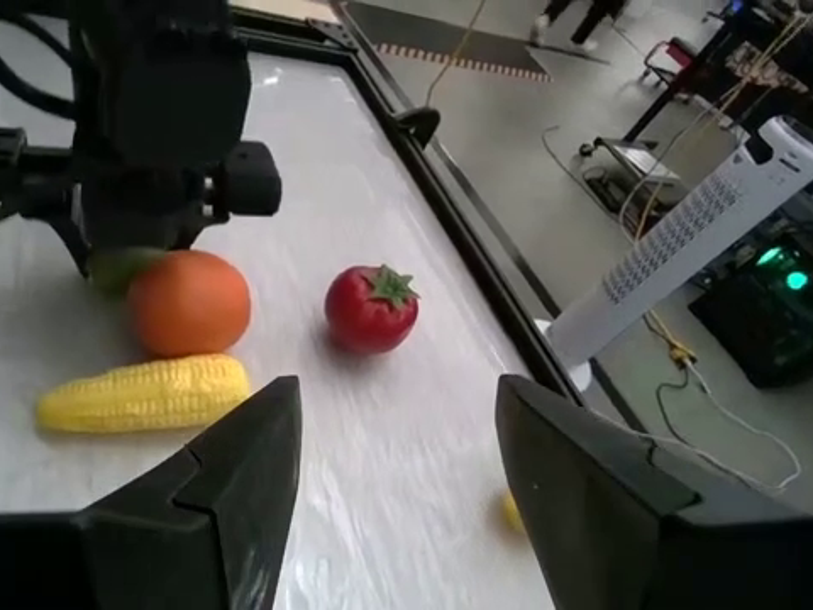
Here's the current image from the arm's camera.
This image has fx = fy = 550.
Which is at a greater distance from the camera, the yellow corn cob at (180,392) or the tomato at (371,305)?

the tomato

